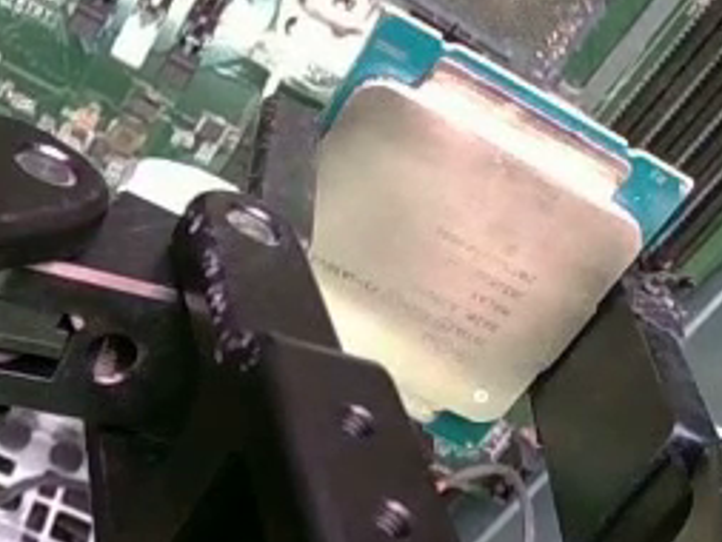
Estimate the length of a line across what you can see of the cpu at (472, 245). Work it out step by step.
Real size ≈ 4.2 cm
Edge pixels: (317, 151), (589, 317)
Size in the image = √((589 − 317)² + (317 − 151)²) = 319 px
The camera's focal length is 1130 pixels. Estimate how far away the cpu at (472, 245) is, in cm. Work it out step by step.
Depth = focal length × real size / size in the image = 1130 × 4.2 / 319 = 14.9 cm
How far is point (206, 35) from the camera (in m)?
0.247
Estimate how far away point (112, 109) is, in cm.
25.9
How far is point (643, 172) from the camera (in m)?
0.142
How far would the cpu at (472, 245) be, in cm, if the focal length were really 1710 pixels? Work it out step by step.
Depth = focal length × real size / size in the image = 1710 × 4.2 / 319 = 22.5 cm
